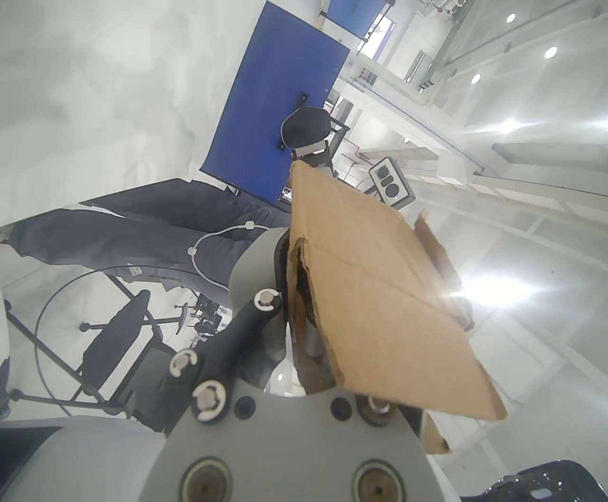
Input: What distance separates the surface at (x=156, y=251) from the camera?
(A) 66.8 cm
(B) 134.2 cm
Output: A
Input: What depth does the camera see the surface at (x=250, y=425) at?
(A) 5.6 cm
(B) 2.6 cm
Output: A
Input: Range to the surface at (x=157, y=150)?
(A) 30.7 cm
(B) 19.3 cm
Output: A
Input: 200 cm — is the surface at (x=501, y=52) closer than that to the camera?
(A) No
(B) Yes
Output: A
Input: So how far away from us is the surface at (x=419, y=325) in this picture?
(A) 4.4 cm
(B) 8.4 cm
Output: B
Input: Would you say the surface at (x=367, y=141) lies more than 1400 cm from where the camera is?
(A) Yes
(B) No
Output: B
